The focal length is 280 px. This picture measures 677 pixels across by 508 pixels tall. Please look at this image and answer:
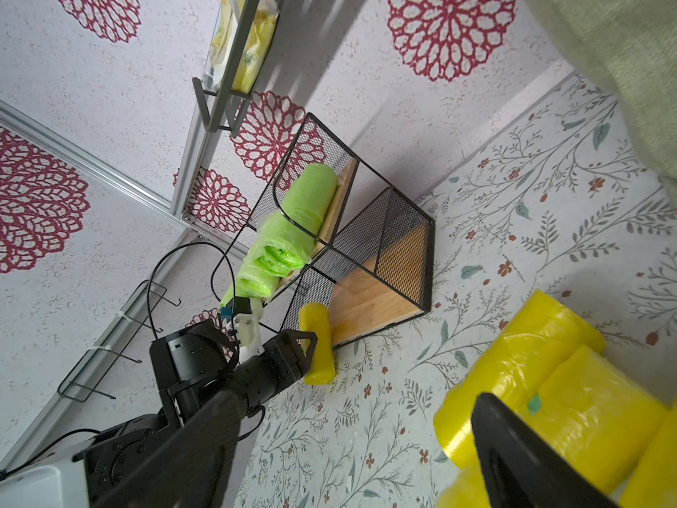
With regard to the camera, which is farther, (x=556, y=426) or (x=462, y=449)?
(x=462, y=449)

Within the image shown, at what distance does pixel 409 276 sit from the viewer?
1.397ft

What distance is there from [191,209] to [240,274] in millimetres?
528

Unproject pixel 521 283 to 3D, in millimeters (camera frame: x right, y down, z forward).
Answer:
(184, 28, 274)

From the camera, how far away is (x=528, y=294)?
0.26 m

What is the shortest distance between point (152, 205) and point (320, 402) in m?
0.68

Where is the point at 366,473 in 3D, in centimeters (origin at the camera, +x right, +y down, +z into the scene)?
(3.4, 23.7, 33.2)

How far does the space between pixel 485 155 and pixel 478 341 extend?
0.29 metres

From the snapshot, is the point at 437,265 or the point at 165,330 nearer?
the point at 437,265

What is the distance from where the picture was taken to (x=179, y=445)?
73mm

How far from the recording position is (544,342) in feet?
0.62

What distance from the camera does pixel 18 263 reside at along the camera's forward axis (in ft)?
2.08

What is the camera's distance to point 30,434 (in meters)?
0.53

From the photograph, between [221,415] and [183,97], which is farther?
[183,97]

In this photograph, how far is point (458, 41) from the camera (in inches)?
15.98

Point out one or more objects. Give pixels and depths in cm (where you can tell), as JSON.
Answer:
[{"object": "shelf", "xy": [404, 245], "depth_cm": 48.3}, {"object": "wall rack", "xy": [216, 88]}]

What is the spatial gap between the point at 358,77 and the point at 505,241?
350mm

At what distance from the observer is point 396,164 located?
1.887ft
